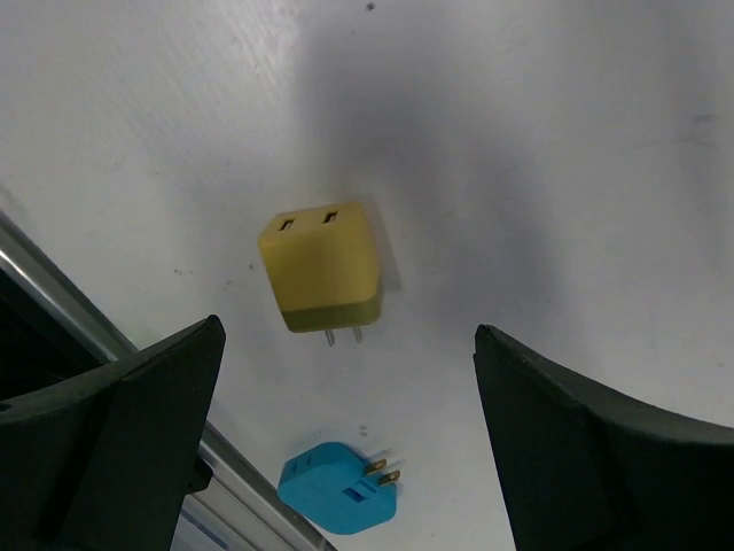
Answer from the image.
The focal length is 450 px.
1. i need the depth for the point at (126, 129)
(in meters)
0.17 m
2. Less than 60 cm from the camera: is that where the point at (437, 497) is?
yes
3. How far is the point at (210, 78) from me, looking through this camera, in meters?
0.16 m
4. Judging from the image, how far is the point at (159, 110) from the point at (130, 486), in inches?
5 in
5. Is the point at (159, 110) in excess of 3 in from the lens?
yes
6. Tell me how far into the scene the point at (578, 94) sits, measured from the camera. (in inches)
6 in
